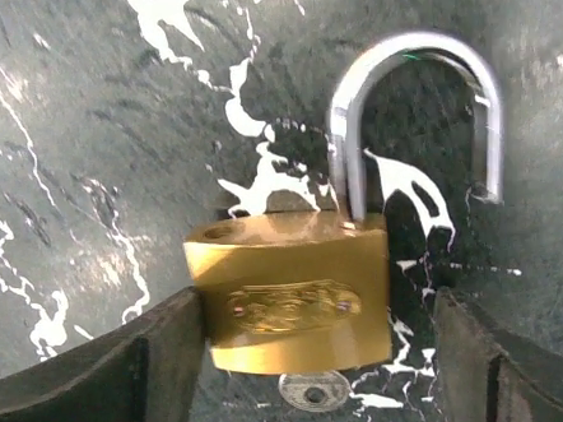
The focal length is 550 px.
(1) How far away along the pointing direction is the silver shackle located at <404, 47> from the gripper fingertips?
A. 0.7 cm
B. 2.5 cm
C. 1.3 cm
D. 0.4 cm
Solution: B. 2.5 cm
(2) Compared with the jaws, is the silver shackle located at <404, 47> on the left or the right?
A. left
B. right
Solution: B. right
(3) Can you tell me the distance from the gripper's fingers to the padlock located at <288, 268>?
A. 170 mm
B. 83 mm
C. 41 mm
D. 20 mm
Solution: D. 20 mm
